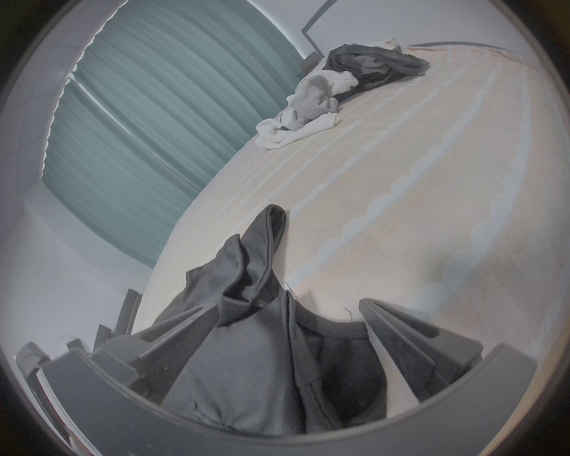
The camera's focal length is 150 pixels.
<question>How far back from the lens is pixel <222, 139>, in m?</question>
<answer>around 1.309 m</answer>
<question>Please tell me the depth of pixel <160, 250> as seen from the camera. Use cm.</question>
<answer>around 180.5 cm</answer>
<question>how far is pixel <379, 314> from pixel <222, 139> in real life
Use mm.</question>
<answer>around 1675 mm</answer>
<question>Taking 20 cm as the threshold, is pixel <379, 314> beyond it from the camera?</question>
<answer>no</answer>
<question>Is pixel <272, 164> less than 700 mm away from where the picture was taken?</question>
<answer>yes</answer>
